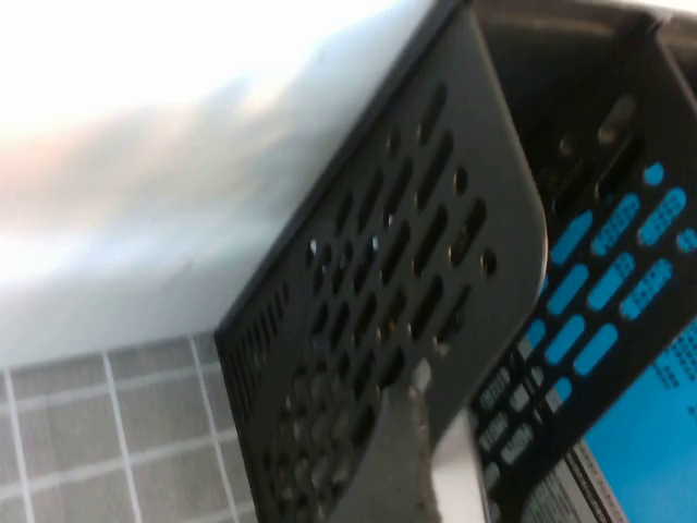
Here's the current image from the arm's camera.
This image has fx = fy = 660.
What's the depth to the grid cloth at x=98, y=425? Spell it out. Thirty-seven centimetres.
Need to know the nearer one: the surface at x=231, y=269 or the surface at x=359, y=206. The surface at x=359, y=206.
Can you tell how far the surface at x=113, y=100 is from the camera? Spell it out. Nineteen centimetres.
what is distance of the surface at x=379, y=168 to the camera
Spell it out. Twenty-three centimetres.
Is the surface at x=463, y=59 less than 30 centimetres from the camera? Yes.
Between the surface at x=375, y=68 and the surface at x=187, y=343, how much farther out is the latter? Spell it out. Nineteen centimetres.
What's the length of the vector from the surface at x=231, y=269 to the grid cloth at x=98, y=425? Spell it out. Twelve centimetres.
